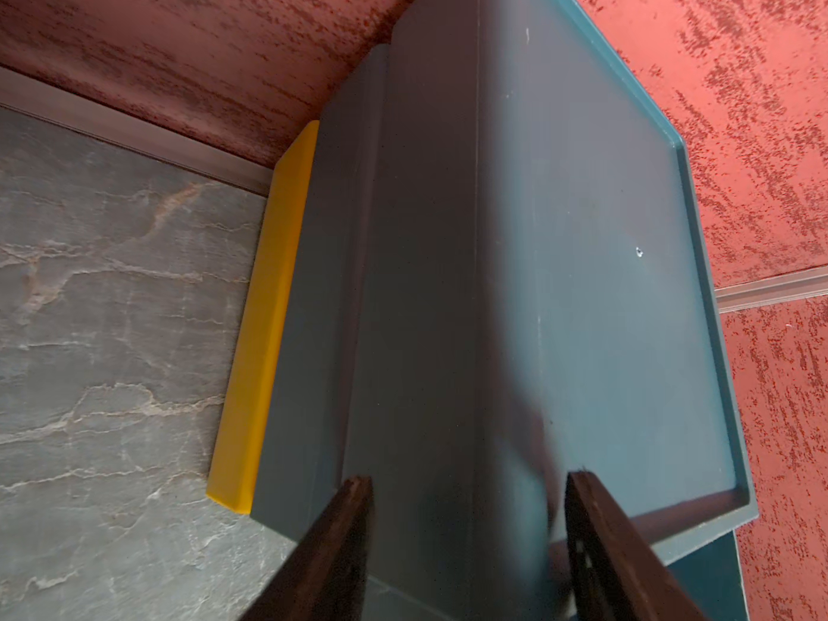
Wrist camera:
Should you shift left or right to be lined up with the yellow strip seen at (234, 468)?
In the photo, the yellow strip seen at (234, 468) is found to the left of the gripper.
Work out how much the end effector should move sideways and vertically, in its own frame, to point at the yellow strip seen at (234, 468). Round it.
The in-plane displacement from the gripper axis to the yellow strip seen at (234, 468) amounts to 12cm to the left and 8cm down.
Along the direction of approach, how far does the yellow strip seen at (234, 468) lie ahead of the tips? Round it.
Depth-wise, along the approach, the yellow strip seen at (234, 468) lies in front of the fingers by 7cm.
